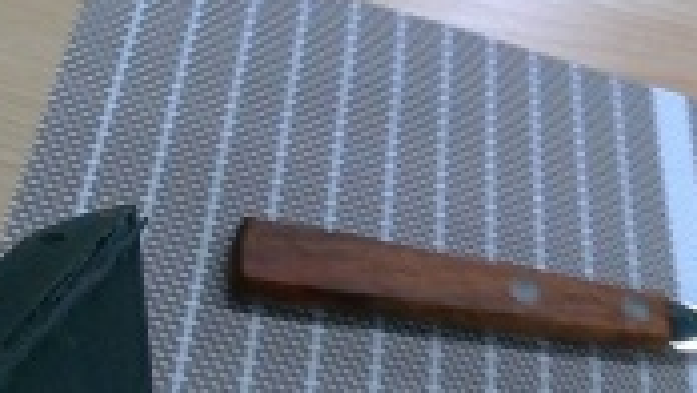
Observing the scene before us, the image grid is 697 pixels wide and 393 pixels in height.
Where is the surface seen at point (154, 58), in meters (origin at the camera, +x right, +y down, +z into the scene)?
(-0.044, -0.032, 0.203)

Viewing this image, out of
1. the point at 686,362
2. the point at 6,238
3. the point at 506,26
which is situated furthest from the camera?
the point at 506,26

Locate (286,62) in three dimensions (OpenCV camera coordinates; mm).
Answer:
(-15, -32, 213)

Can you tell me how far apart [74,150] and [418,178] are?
0.077 metres

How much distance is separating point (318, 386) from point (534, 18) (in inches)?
5.12

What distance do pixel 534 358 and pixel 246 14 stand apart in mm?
108

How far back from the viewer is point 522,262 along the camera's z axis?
7.90 inches

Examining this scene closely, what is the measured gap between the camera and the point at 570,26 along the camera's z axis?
25.0 cm

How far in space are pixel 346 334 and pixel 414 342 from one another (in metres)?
0.015

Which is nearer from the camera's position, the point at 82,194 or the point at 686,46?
the point at 82,194

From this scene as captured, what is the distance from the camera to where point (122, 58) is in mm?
201

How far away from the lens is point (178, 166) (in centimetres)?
19.0

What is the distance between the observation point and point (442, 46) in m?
0.230

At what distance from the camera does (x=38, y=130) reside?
18.6 centimetres

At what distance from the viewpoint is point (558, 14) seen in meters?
0.251

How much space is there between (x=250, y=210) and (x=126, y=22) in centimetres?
5.6

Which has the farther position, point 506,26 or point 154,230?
point 506,26

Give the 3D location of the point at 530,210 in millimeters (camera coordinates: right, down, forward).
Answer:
(45, 3, 209)

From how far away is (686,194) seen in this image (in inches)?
8.91

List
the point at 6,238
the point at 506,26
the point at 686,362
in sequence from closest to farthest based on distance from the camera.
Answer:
the point at 6,238 → the point at 686,362 → the point at 506,26

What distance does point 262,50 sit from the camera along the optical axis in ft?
0.699

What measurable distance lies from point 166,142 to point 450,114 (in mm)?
71

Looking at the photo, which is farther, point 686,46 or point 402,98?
point 686,46
